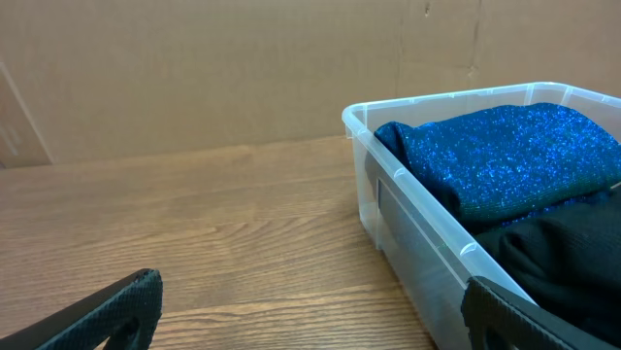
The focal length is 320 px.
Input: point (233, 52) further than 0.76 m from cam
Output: Nope.
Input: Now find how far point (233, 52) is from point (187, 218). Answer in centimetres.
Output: I'd say 29.6 cm.
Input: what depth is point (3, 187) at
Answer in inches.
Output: Around 20.9 in.
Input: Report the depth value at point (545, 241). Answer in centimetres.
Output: It's about 15.5 cm away.
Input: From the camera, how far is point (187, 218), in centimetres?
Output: Roughly 42.1 cm.
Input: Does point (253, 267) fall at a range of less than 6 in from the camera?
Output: Nope.
